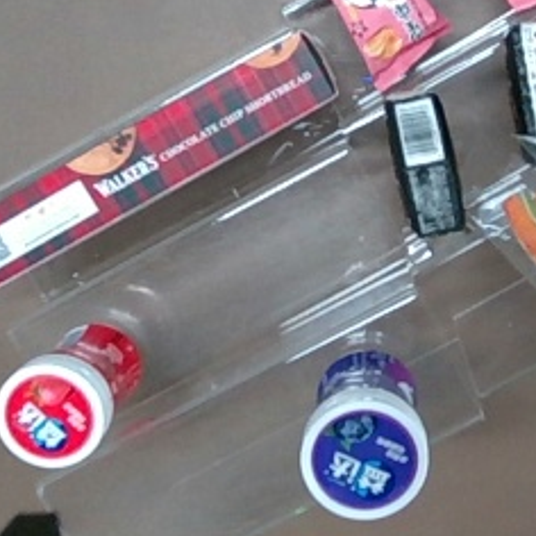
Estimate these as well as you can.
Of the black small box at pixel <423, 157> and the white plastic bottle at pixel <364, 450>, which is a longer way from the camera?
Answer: the black small box
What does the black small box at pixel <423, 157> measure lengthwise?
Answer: 6.9 cm
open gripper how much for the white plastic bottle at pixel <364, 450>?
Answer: 5.1 cm
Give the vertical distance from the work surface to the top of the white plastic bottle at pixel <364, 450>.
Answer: 23.0 cm
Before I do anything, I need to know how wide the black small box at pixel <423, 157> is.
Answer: 2.9 cm
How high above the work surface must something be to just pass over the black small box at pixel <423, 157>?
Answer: 14.3 cm
